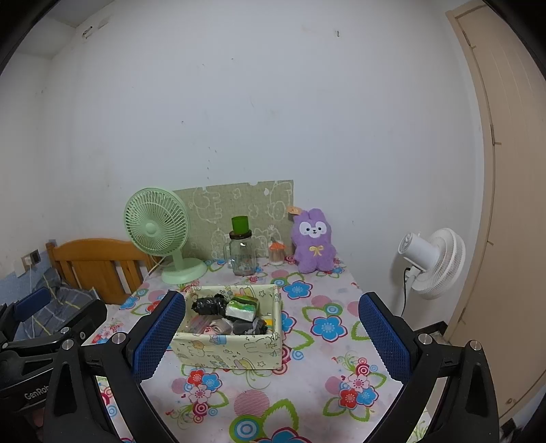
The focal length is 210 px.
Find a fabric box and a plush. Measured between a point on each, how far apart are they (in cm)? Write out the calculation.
Fabric box: at (196, 349), depth ≈ 29.9 cm
Plush: at (311, 232), depth ≈ 66.7 cm
Difference across the image ≈ 32.3 cm
Depth difference = 66.7 − 29.9 = 36.8 cm
Total distance = √(difference across the image² + depth difference²) = √(32.3² + 36.8²) = 49.0 cm
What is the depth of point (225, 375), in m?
0.310
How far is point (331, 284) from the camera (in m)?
0.581
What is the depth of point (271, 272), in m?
0.680
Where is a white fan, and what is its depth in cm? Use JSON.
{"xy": [436, 259], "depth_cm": 58.9}
